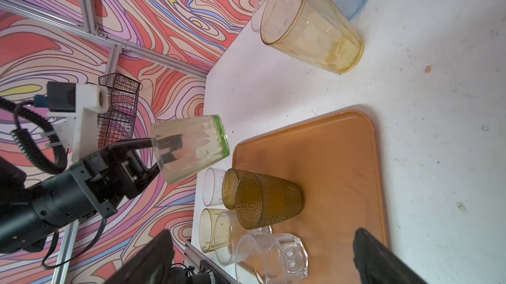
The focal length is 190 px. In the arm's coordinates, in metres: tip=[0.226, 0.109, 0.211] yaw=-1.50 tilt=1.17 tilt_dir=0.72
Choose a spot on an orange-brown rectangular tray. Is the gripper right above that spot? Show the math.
Orange-brown rectangular tray: pixel (322, 153)
Going straight down, the gripper lands at: (408, 220)
Error right in the picture ≈ -0.096 m
Error up in the picture ≈ 0.089 m
Picture right, in the arm's axes = (cos(yaw), sin(yaw)) = (cos(-1.50), sin(-1.50)) = (0.071, -0.997)
Picture up, in the arm's axes = (-sin(yaw), cos(yaw)) = (0.997, 0.071)
Move = error right · picture right + error up · picture up = -0.096 · (0.071, -0.997) + 0.089 · (0.997, 0.071) = (0.082, 0.102) m
Target = tip + move = (0.226, 0.109) + (0.082, 0.102) = (0.308, 0.211) m
Distance to move = √(0.082² + 0.102²) = 0.131 m
Lined up (within 0.02 m)? 0.131 ≥ 0.02, so no
